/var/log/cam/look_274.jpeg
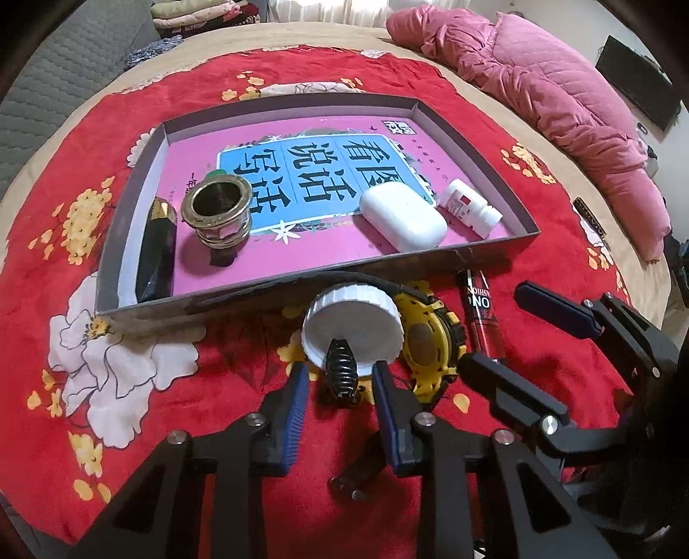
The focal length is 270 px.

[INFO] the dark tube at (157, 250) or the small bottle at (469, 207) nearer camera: the dark tube
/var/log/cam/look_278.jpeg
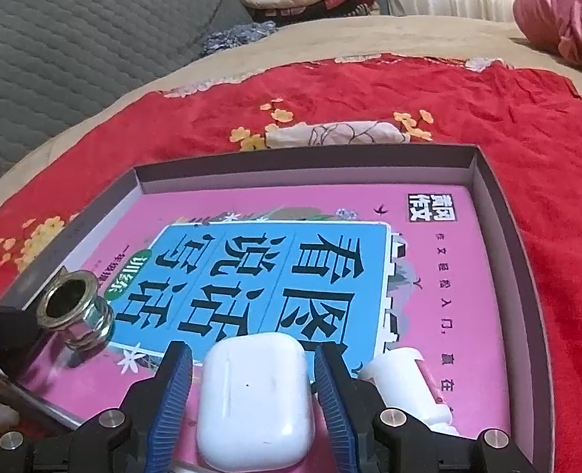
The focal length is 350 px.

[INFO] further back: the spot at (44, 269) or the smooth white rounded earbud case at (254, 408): the spot at (44, 269)
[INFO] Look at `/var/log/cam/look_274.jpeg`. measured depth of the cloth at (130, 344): 11.8 cm
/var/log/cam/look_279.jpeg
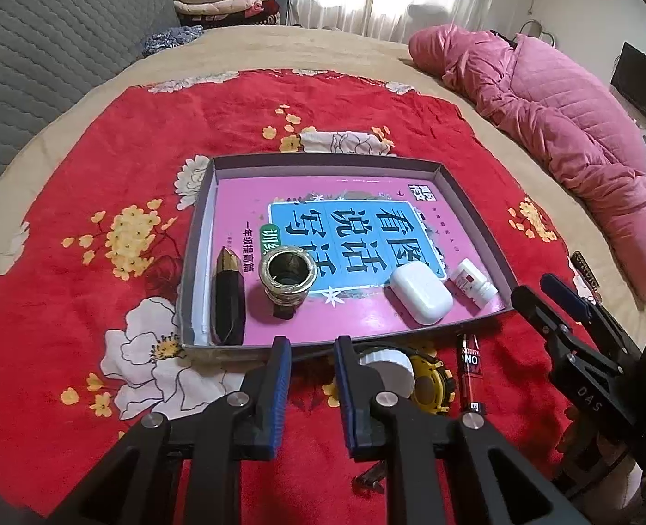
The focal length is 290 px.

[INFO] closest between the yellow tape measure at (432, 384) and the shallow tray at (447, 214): the yellow tape measure
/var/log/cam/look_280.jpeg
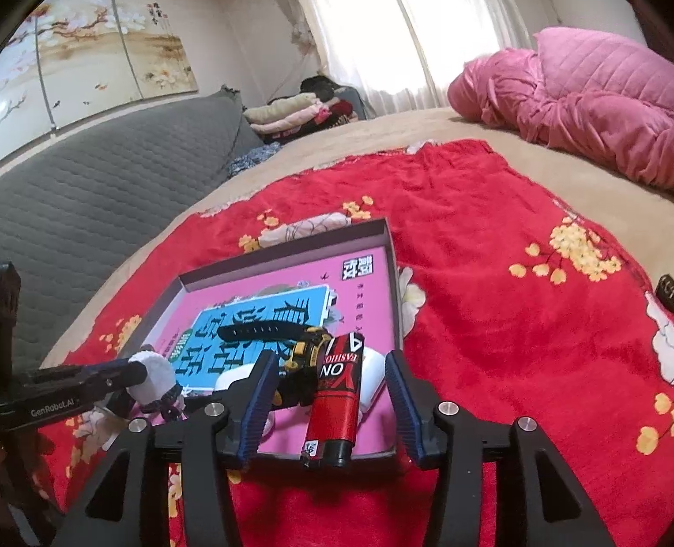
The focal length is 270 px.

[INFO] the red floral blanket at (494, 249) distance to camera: 23.0 cm
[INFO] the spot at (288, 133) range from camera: 170.9 cm
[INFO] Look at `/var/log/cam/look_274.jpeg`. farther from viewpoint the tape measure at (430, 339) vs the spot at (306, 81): the spot at (306, 81)
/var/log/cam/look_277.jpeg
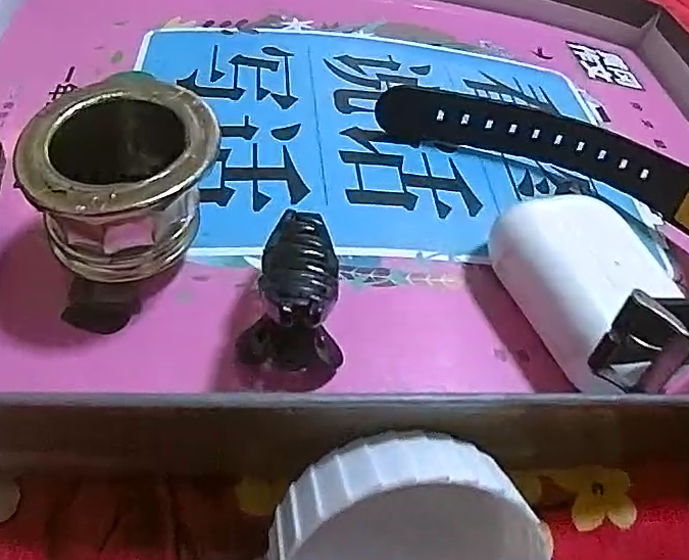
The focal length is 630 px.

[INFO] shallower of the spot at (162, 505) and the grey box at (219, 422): the grey box at (219, 422)
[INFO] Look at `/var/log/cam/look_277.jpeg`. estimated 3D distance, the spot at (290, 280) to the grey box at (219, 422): 3.3 cm
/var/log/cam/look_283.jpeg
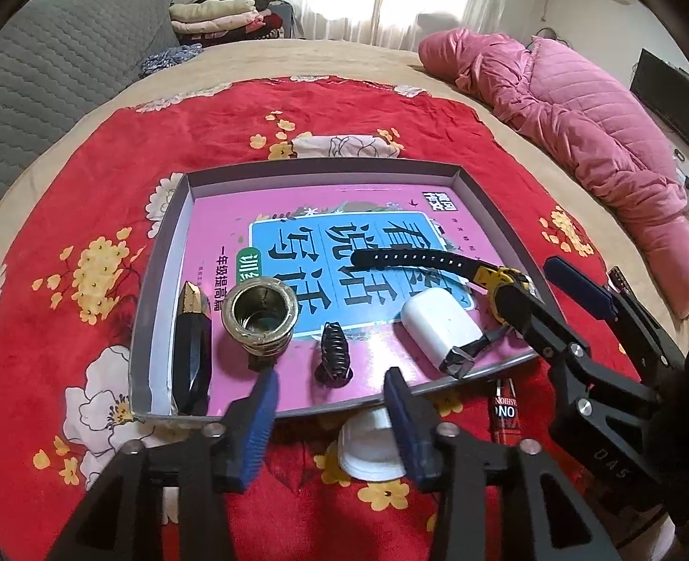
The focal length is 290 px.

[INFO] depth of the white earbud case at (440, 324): 17.4 cm
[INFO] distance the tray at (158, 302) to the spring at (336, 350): 12.9 cm
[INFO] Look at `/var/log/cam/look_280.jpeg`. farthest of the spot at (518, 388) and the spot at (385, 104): the spot at (385, 104)
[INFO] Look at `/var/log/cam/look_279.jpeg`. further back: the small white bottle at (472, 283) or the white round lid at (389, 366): the small white bottle
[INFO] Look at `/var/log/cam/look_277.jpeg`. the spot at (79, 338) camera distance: 13.1 cm
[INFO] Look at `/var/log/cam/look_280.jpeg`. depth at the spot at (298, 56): 206.2 cm
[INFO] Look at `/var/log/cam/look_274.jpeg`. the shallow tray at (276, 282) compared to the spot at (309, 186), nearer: the shallow tray at (276, 282)
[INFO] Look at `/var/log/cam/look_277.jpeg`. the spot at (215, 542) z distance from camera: 11.7 cm
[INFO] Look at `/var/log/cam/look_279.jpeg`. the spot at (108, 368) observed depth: 16.0 cm
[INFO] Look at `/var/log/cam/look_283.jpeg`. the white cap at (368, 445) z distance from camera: 13.2 cm
